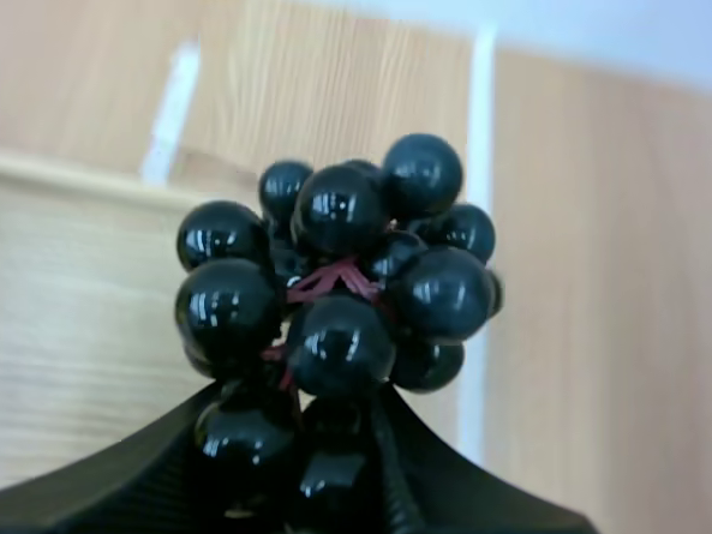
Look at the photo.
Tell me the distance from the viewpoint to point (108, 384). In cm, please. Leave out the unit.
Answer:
18.7
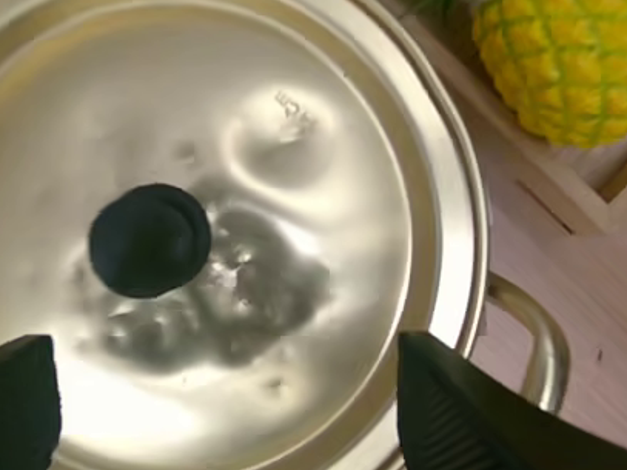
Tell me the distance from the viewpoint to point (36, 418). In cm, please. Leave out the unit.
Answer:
10.8
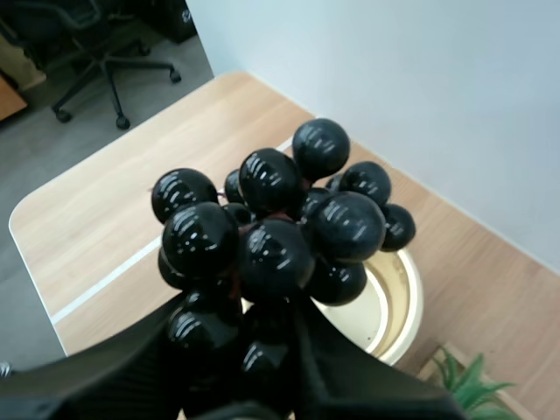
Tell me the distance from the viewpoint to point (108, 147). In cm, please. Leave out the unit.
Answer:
58.9
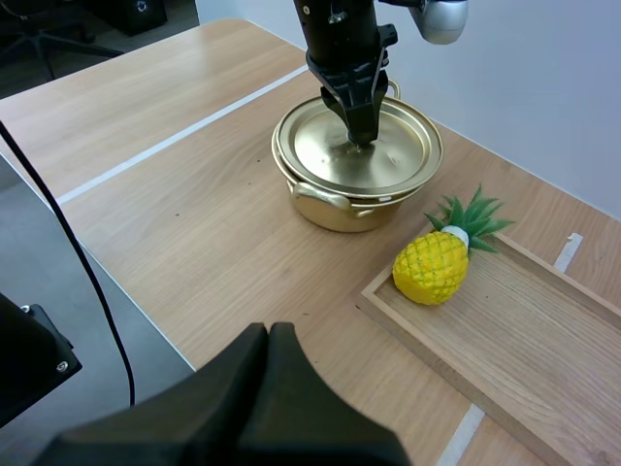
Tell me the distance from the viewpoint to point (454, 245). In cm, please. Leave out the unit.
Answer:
32.4
